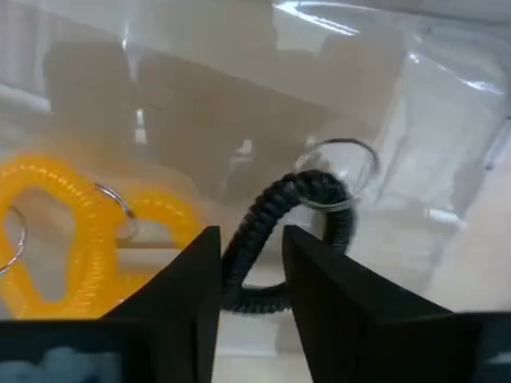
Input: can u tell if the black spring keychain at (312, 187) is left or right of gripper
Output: The answer is right.
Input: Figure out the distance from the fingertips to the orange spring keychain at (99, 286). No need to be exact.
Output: approx 6 cm
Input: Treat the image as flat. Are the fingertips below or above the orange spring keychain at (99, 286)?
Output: In the image, the fingertips are above the orange spring keychain at (99, 286).
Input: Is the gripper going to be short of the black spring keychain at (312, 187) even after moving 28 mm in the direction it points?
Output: no
